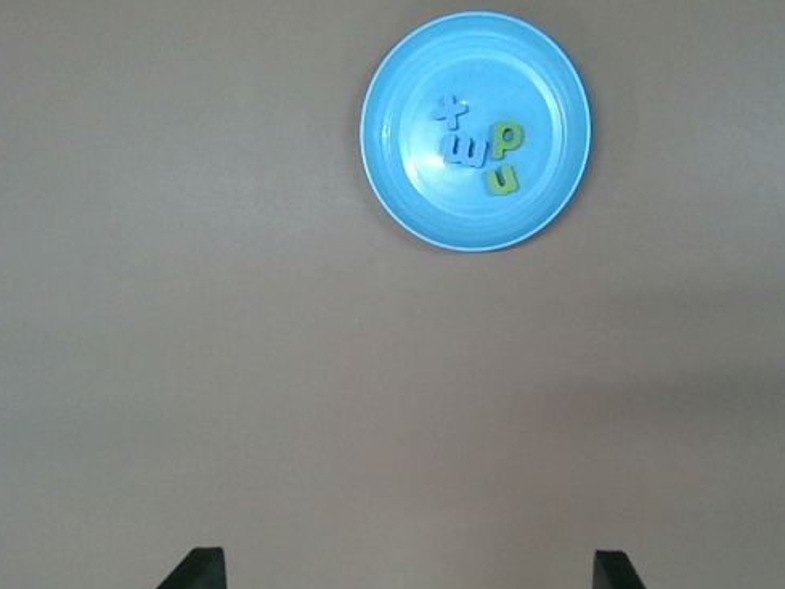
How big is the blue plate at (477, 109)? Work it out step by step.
Actual size: about 20.0 cm
Opposite edges: (475, 12), (475, 251)
Size in the image = 251 - 12 = 239 px
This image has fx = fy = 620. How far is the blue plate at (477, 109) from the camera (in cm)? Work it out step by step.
Depth = focal length * actual size / size in the image = 620 * 20.0 / 239 = 51.9 cm
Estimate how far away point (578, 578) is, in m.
0.633
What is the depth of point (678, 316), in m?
0.578
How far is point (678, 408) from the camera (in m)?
0.594
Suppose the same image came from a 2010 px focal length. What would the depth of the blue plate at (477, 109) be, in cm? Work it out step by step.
Depth = focal length * actual size / size in the image = 2010 * 20.0 / 239 = 168.2 cm
